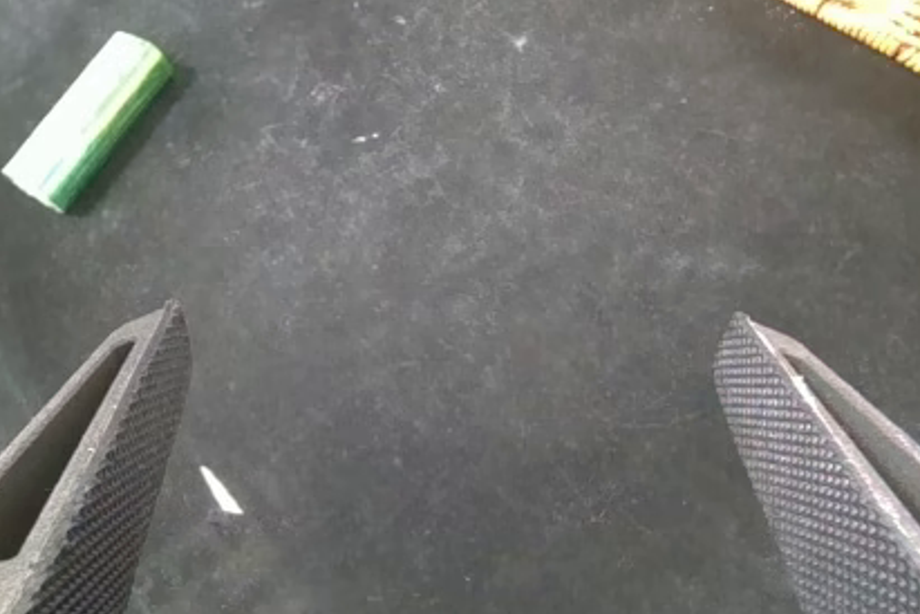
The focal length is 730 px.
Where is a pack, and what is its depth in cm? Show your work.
Position in the image: (90, 119)
Edges: (29, 197), (152, 43)
Apparent size = √((152 - 29)² + (197 - 43)²) = 197 px
Real size ≈ 8.4 cm
Depth = focal length · real size / apparent size = 730 · 8.4 / 197 = 31.1 cm
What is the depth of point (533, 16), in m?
0.292
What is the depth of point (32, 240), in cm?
30.9
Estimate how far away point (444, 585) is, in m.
0.226
